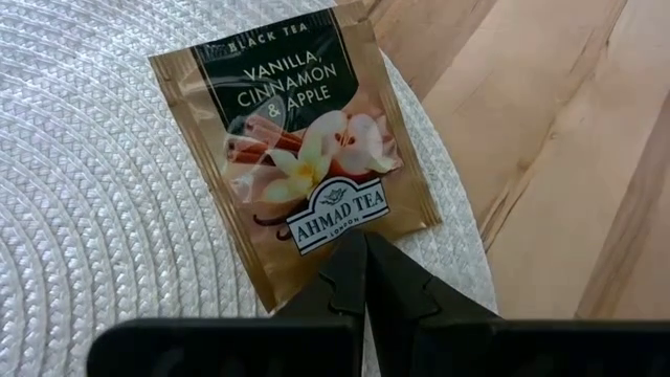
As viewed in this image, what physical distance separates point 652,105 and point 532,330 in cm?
16.2

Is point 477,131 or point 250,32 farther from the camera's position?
point 477,131

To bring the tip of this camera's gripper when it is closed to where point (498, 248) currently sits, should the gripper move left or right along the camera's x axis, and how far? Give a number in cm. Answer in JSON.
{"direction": "right", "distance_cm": 4.5}

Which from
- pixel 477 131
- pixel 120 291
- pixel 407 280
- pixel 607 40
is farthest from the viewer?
pixel 607 40

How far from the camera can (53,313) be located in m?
0.092

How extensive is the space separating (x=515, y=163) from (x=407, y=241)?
52mm

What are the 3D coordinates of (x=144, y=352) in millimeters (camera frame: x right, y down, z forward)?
(-20, 17, 35)

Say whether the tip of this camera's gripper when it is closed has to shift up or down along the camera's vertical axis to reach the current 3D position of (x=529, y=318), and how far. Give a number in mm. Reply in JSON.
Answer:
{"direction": "down", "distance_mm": 23}

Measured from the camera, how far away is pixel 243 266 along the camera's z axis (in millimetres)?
102

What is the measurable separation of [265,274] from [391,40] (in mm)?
97

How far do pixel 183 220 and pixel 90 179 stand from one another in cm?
3.1

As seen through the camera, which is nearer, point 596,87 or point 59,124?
point 59,124

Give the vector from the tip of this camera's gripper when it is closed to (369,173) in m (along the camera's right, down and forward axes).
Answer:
(0.000, -0.025, 0.001)

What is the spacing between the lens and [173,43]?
11.6cm

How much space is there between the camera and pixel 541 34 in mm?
141

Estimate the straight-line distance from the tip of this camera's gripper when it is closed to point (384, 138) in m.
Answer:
0.037

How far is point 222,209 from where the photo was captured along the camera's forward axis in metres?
0.103

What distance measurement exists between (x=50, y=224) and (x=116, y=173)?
0.022 m

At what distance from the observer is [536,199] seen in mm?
122

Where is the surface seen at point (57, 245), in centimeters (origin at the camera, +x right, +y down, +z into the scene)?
(-8.0, 1.5, 9.5)

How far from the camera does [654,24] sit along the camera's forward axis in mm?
152

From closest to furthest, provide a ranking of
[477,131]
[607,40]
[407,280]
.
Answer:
[407,280]
[477,131]
[607,40]

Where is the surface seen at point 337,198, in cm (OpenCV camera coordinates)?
(0.0, 0.2, 10.8)

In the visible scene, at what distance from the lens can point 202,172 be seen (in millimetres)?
103

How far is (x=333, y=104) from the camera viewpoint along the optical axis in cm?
10.8
